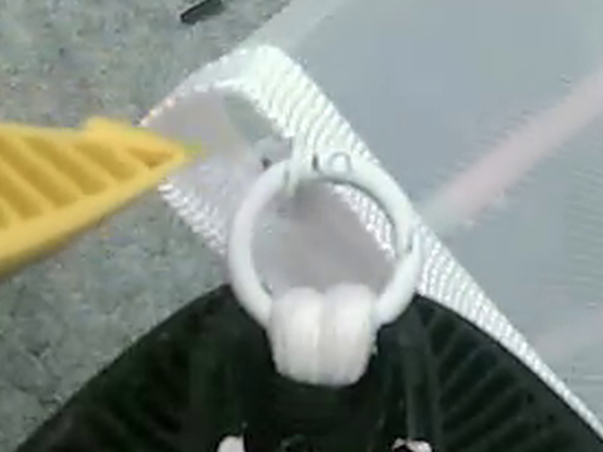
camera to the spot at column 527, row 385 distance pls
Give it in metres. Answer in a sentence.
The spot at column 527, row 385 has a depth from the camera of 0.109m.
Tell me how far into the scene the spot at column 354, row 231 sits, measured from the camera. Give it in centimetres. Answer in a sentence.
Measured from the camera, the spot at column 354, row 231 is 13.5cm away.
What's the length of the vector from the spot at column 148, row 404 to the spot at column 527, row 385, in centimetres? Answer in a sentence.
The spot at column 148, row 404 and the spot at column 527, row 385 sit about 4.1cm from each other.
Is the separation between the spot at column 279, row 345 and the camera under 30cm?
yes
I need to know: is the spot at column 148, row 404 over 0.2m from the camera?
no
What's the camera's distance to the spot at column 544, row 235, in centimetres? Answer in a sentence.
The distance from the camera to the spot at column 544, row 235 is 28.4cm.
